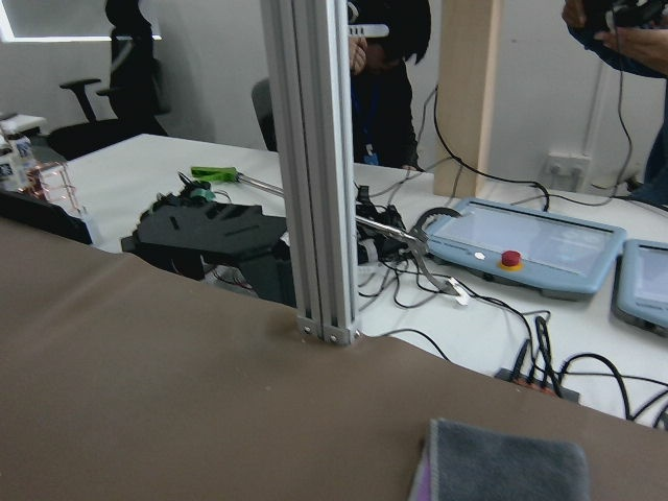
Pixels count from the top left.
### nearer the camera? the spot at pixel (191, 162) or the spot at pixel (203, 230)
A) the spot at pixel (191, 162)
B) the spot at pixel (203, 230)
B

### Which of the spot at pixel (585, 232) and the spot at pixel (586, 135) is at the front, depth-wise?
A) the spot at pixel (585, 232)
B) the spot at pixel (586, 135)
A

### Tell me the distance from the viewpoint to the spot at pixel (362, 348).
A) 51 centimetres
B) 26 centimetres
A

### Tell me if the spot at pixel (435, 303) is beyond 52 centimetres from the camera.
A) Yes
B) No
A

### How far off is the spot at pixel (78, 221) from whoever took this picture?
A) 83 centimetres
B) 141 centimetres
A

